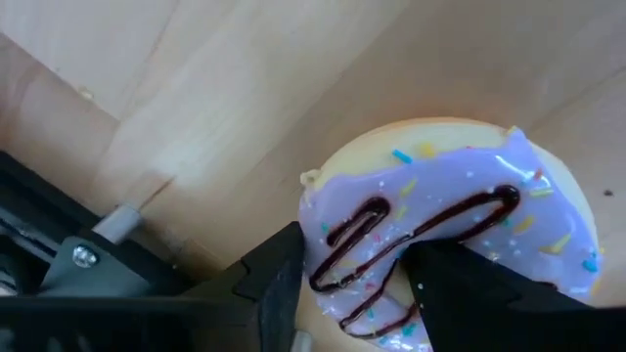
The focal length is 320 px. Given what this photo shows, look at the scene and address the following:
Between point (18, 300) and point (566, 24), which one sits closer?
point (18, 300)

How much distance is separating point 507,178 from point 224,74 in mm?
84

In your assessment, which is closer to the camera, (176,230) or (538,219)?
(538,219)

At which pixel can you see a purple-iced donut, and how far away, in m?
(459, 196), 0.076 m

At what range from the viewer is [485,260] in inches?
2.84

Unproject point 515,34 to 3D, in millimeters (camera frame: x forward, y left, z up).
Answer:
(76, -49, 35)

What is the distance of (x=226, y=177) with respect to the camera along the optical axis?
12.2 centimetres

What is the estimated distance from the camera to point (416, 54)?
0.083 m

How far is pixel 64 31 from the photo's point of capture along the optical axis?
0.337ft

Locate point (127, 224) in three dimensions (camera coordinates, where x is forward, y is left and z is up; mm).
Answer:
(136, 81, -20)

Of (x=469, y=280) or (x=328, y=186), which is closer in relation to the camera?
(x=469, y=280)

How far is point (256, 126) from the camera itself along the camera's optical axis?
4.19 inches

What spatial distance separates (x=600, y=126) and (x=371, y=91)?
6.1 centimetres

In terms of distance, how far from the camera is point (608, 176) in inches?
3.52

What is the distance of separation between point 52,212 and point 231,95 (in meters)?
0.102

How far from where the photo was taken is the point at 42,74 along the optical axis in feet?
0.376

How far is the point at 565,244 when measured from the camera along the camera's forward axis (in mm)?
76

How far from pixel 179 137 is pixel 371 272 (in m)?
0.083
